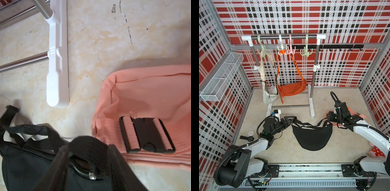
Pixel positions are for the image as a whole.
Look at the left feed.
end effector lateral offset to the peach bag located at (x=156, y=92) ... Right 0.119m
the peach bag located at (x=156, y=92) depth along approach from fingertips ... 0.105m
